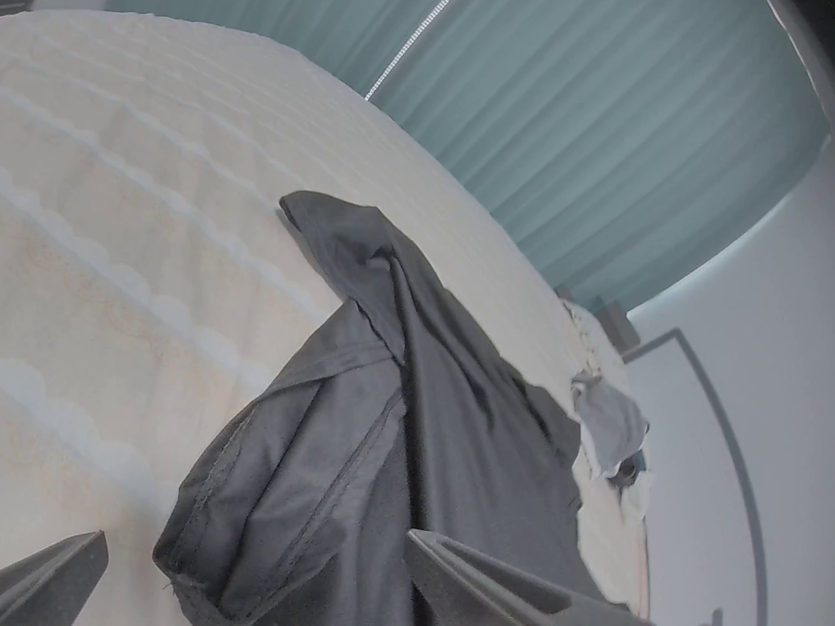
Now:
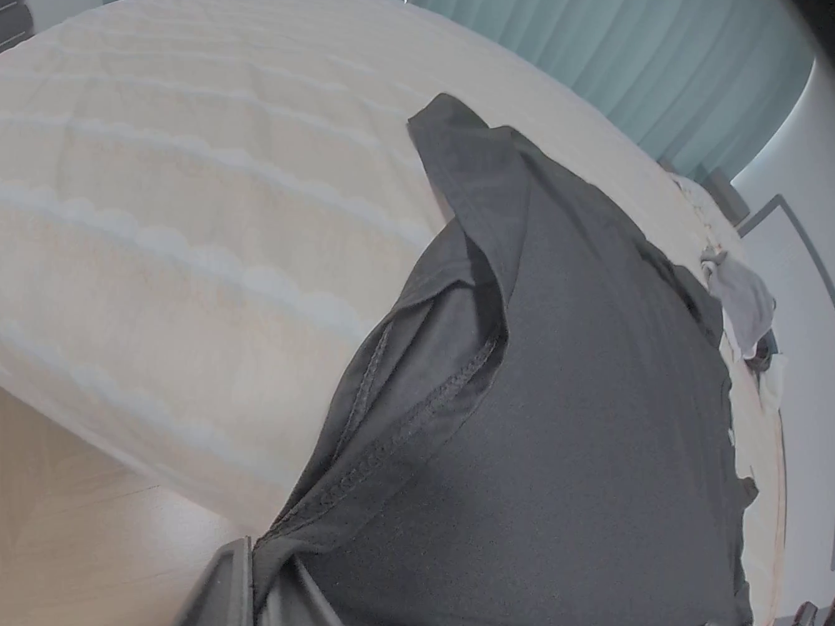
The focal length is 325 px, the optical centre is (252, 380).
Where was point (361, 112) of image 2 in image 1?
[201, 179]
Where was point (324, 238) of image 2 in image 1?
[56, 303]
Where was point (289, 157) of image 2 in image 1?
[80, 210]
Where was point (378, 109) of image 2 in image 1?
[225, 179]
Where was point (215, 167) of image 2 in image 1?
[0, 207]
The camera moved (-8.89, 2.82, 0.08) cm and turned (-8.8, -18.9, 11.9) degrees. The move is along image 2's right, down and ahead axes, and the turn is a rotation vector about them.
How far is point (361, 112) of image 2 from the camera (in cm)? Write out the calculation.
Match in image 1: (201, 179)
Lens distortion: too large to triangulate
Depth ≈ 20.3 cm
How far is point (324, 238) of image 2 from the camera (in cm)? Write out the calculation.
Match in image 1: (56, 303)
Lens distortion: too large to triangulate
Depth ≈ 15.5 cm
